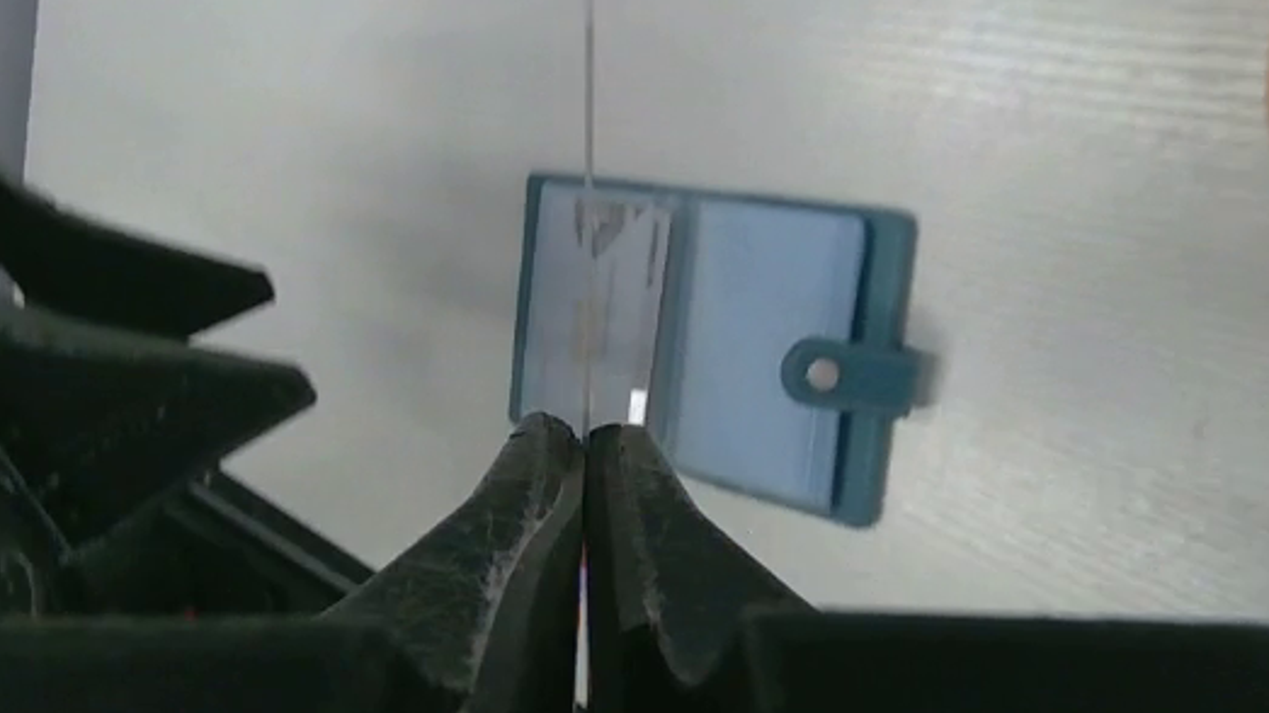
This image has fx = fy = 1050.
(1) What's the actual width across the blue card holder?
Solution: 101 mm
